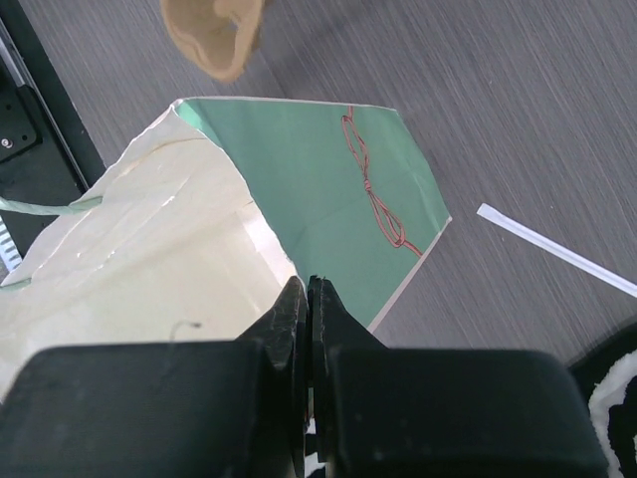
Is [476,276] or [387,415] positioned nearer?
[387,415]

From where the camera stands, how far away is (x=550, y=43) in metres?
0.423

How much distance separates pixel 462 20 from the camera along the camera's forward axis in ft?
1.401

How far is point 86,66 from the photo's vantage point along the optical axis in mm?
454

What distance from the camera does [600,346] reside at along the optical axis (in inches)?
17.19

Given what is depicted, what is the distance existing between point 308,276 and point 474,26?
0.417 meters

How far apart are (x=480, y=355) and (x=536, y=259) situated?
1.524ft

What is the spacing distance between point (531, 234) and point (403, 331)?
7.12 inches

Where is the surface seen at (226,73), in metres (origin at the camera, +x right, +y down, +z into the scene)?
(-0.079, -0.139, 0.325)

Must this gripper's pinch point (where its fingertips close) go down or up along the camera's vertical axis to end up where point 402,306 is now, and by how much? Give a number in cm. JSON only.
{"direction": "down", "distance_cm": 6.0}

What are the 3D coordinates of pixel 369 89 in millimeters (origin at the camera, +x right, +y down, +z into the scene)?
(56, -168, 437)

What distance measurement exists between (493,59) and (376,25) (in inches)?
5.29

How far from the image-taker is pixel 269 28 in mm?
440

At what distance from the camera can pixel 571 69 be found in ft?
1.390

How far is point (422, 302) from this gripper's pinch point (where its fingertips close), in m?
0.326

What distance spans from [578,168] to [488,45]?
17.0 centimetres

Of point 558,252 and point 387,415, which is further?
point 558,252

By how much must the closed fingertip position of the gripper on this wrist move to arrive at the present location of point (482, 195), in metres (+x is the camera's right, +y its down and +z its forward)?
(0.185, -0.066, 0.287)

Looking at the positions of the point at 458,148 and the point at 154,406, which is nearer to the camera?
the point at 154,406

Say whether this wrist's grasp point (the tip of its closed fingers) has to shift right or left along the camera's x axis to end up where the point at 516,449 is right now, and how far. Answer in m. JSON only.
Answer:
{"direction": "right", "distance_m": 0.018}

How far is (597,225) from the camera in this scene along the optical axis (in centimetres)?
43.2

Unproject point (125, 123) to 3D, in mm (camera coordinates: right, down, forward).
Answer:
(-229, -135, 456)

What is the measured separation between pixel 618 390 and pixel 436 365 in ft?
1.568

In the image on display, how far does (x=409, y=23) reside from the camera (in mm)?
430

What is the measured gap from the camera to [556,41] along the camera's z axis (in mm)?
423
